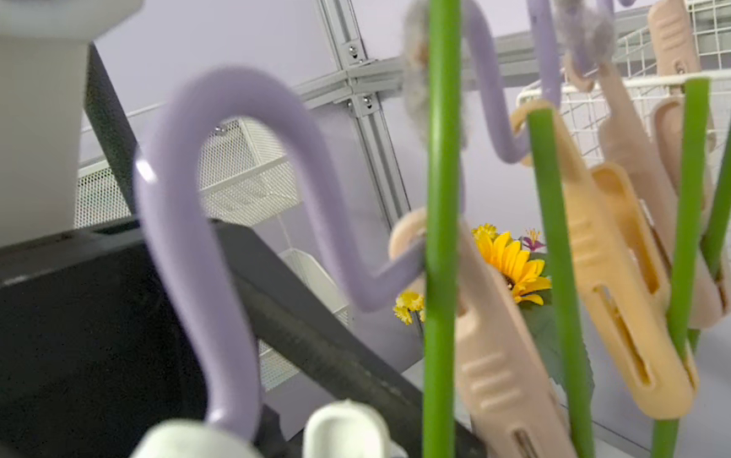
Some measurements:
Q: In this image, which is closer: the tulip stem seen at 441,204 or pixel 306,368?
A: The tulip stem seen at 441,204.
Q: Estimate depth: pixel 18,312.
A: About 10.5cm.
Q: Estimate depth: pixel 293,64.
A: About 73.5cm.
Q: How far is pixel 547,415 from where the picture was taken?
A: About 9.2cm.
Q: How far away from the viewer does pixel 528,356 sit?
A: About 9.1cm.
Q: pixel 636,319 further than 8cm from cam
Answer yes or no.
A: Yes.
